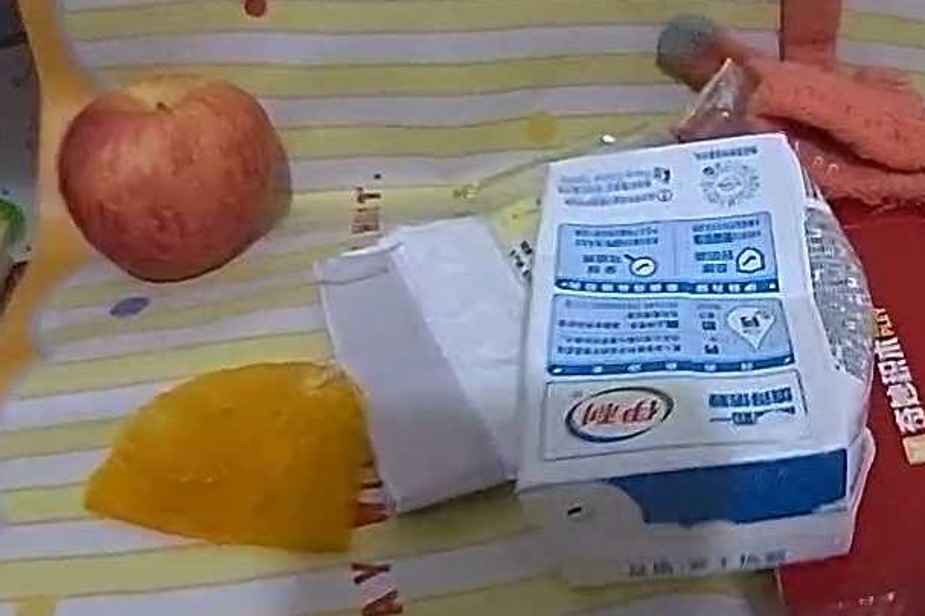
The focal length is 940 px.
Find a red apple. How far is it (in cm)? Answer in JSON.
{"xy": [169, 171], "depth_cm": 27.8}
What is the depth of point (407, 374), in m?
0.26
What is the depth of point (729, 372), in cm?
19.2
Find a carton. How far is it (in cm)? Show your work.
Position in the image: (695, 349)
Endpoints: (523, 359), (867, 359)
Size in the image = 867 - 523 = 344 px
Real size ≈ 7.3 cm
Depth = focal length · real size / size in the image = 940 · 7.3 / 344 = 19.9 cm
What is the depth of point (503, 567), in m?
0.21
